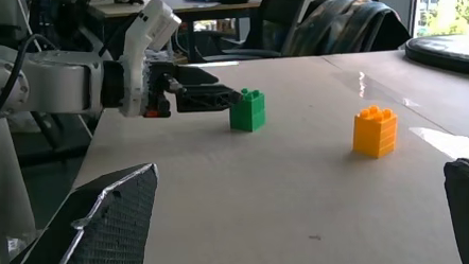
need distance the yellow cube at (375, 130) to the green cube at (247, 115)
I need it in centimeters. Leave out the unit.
14.4
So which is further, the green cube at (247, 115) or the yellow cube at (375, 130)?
green cube
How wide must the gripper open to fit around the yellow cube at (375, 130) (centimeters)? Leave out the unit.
4.0
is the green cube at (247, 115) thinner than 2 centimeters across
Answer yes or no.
no
